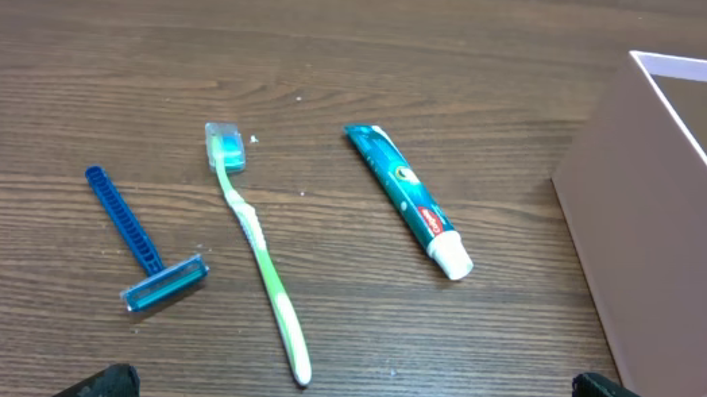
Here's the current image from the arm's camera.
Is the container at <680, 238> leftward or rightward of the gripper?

Right

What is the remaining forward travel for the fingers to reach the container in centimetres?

Around 10.9 centimetres

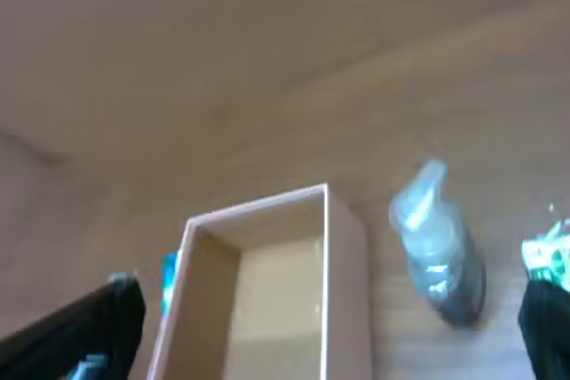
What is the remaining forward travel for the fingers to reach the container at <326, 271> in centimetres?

Around 20.2 centimetres

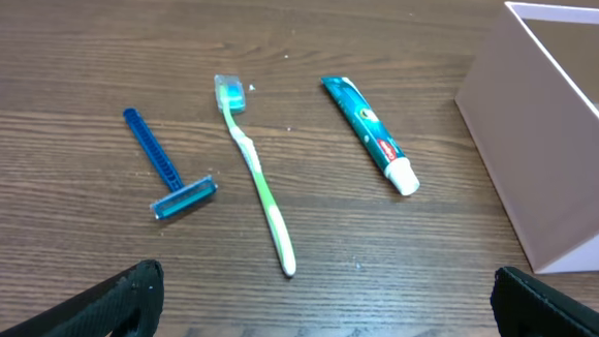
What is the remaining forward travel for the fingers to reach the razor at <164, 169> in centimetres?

Around 14.6 centimetres

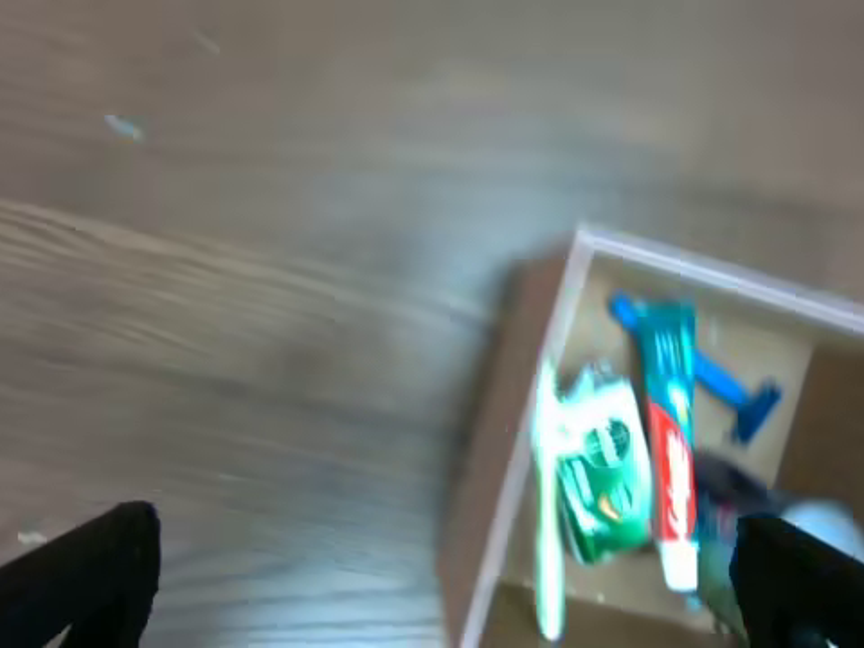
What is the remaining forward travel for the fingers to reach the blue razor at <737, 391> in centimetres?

Around 21.4 centimetres

